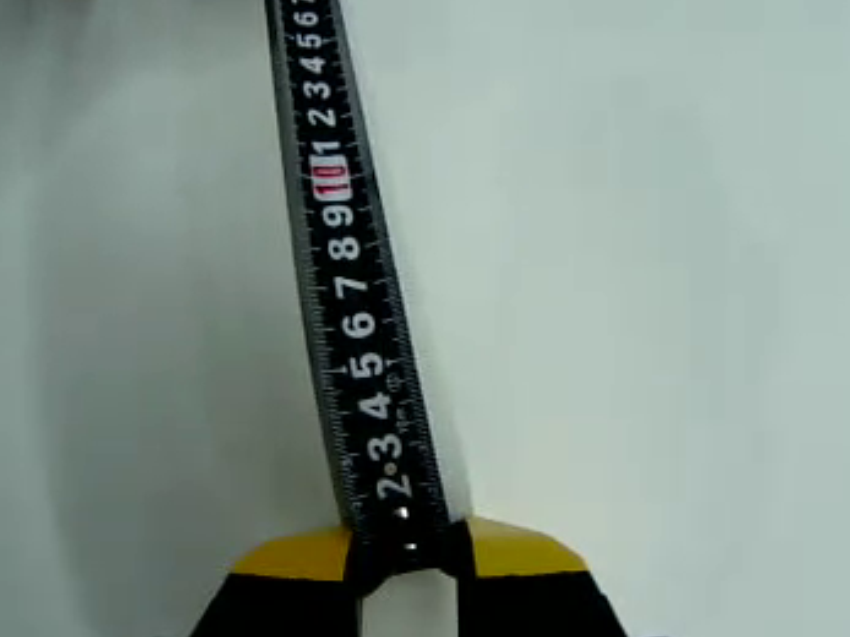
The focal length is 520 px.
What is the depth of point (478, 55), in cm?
15.7
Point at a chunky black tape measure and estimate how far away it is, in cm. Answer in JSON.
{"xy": [353, 309], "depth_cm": 11.6}
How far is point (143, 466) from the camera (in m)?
0.129
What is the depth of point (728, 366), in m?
0.134
